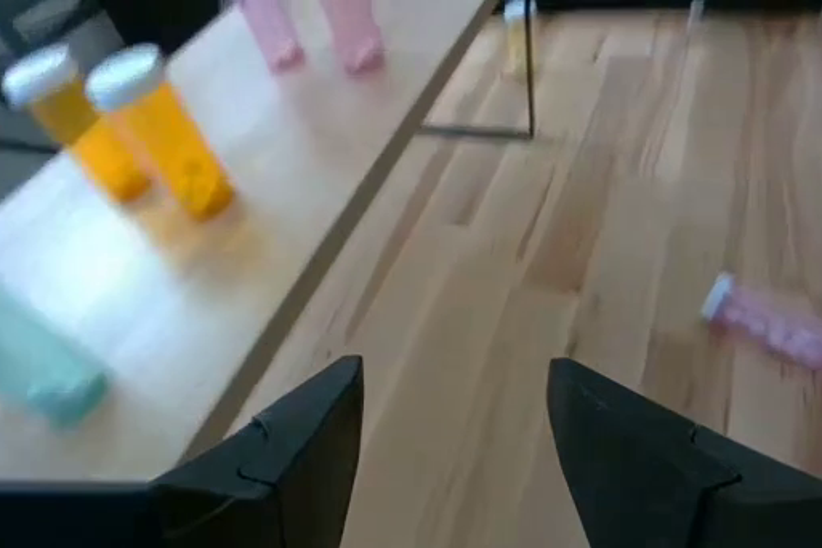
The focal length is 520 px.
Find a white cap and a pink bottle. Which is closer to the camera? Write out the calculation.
White cap: pixel (128, 74), depth ≈ 17.5 cm
Pink bottle: pixel (797, 337), depth ≈ 27.1 cm
Depths: 17.5 < 27.1
Closer: white cap
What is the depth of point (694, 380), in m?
0.279
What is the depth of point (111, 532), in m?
0.034
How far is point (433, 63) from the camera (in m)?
0.257
